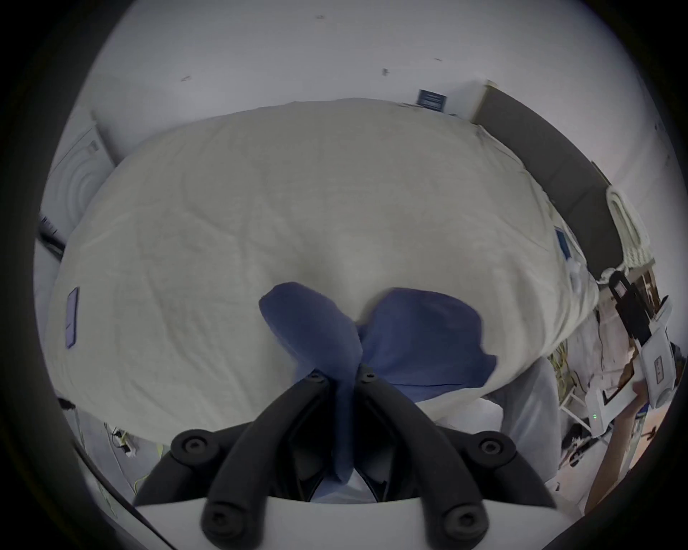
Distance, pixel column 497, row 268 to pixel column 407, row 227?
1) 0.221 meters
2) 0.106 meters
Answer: 1) 0.221 meters
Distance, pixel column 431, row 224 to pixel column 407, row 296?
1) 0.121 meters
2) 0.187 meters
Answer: 2) 0.187 meters
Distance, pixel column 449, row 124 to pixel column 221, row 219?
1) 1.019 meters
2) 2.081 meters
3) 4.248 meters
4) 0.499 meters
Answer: 1) 1.019 meters
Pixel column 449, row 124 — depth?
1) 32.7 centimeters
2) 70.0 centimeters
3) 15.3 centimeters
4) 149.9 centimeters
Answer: 2) 70.0 centimeters
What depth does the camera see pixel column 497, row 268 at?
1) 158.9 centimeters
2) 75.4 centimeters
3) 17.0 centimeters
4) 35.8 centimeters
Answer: 4) 35.8 centimeters
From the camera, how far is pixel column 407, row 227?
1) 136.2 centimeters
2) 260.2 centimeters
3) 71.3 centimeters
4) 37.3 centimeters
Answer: 4) 37.3 centimeters
